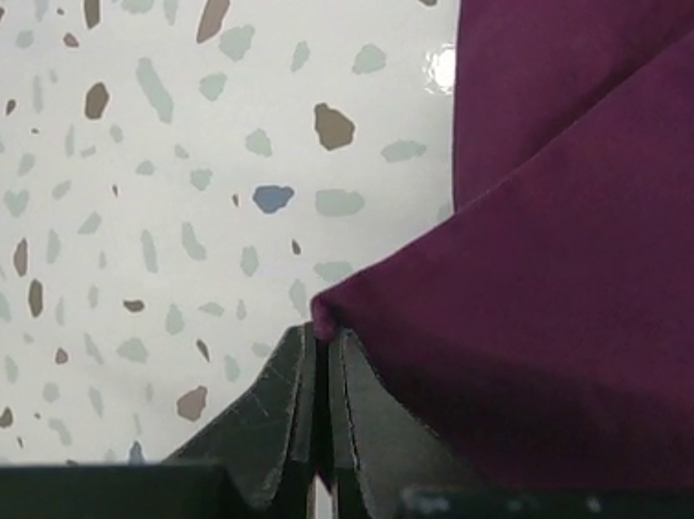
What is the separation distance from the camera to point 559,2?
0.20 metres

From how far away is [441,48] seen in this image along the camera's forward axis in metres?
0.24

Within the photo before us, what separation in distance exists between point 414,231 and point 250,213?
0.07 metres

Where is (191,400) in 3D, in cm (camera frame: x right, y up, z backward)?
(-6.9, -6.3, -31.8)

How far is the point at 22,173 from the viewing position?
0.37 meters

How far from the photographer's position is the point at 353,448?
8.5cm

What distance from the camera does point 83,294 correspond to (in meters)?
0.35

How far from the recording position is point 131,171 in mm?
322

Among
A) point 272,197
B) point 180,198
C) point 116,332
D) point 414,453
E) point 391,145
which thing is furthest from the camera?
point 116,332

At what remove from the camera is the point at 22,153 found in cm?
36.4

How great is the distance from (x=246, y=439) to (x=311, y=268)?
7.40 inches

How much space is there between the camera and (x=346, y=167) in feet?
0.86

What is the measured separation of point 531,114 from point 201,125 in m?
0.14

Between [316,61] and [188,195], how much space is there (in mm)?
83

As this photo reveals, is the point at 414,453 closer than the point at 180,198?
Yes

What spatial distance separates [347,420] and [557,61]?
14.6 cm

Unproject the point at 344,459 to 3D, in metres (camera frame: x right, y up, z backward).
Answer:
(0.000, -0.023, -0.083)

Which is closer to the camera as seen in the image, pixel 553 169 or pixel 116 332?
pixel 553 169

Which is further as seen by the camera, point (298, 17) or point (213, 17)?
point (213, 17)

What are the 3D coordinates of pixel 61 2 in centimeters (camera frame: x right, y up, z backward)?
(-13.4, 12.1, -33.5)

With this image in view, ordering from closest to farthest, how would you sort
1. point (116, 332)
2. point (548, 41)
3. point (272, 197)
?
point (548, 41)
point (272, 197)
point (116, 332)

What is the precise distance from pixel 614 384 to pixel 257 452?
0.14 metres

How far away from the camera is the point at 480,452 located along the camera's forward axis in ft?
0.65
